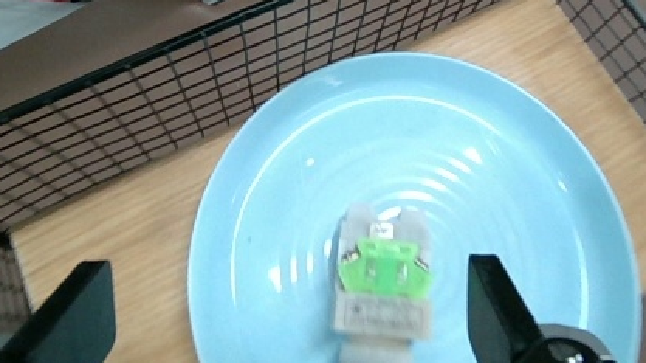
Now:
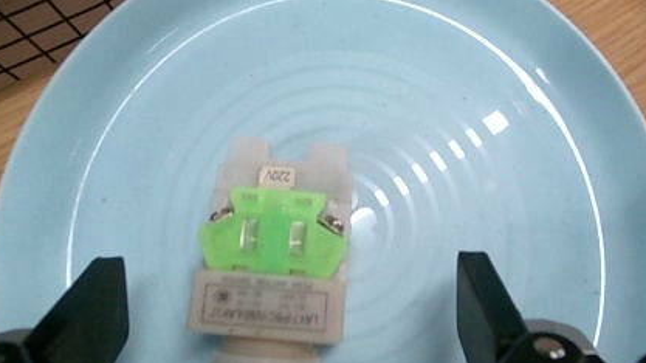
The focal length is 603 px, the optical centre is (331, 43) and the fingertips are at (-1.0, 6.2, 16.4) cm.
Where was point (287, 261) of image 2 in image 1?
[396, 287]
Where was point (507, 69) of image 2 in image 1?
[524, 155]
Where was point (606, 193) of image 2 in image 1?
[588, 246]
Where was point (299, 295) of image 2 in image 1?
[405, 309]
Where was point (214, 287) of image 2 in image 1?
[351, 303]
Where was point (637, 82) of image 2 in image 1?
[610, 169]
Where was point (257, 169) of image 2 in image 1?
[368, 225]
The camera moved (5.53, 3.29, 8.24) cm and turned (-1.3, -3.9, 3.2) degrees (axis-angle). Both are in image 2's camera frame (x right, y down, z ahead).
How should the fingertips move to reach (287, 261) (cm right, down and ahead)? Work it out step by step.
Match in image 1: (396, 287)
Lens distortion: small
Corrected for the turn = (396, 287) rotated by (1.3, 3.9, -3.2) degrees = (450, 269)
Shift in x = 450 − 287 = 163 px
Pixels from centre = 450 − 331 = 119 px
Depth = (focal length × move right − pixels from centre × move ahead) ÷ shift = (603 × 5.53 − 119 × 8.24) ÷ 163 = (3334.59 − 980.56) ÷ 163 = 2354.03 ÷ 163 = 14.4 cm
Right of the camera = (x − centre x) × depth ÷ focal length = (287 − 331) × 14.4 ÷ 603 = -1.1 cm
Down from the camera = (y − centre y) × depth ÷ focal length = (261 − 43) × 14.4 ÷ 603 = 5.2 cm
Offset = (right, down, depth) − fingertips = (-1.1, 5.2, 14.4) − (-1.0, 6.2, 16.4) = (-0.1, -1.0, -2.0) cm
Is that point where the fingertips would close? maybe
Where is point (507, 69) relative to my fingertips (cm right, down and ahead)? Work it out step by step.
Match in image 1: (524, 155)
Lens distortion: small
Corrected for the turn = (524, 155) rotated by (1.3, 3.9, -3.2) degrees = (575, 131)
Shift in x = 575 − 507 = 68 px
Pixels from centre = 575 − 331 = 244 px
Depth = (focal length × move right − pixels from centre × move ahead) ÷ shift = (603 × 5.53 − 244 × 8.24) ÷ 68 = (3334.59 − 2010.56) ÷ 68 = 1324.03 ÷ 68 = 19.5 cm
Right of the camera = (x − centre x) × depth ÷ focal length = (507 − 331) × 19.5 ÷ 603 = 5.7 cm
Down from the camera = (y − centre y) × depth ÷ focal length = (69 − 43) × 19.5 ÷ 603 = 0.8 cm
Offset = (right, down, depth) − fingertips = (5.7, 0.8, 19.5) − (-1.0, 6.2, 16.4) = (6.7, -5.4, 3.1) cm
Is that point where the fingertips would close? no
